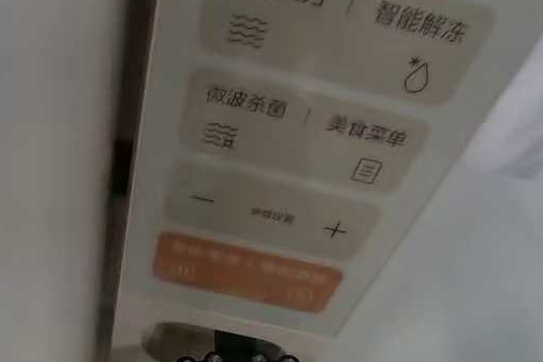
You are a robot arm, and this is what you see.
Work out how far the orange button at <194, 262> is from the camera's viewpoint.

13.1 cm.

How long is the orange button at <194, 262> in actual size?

5.8 cm.

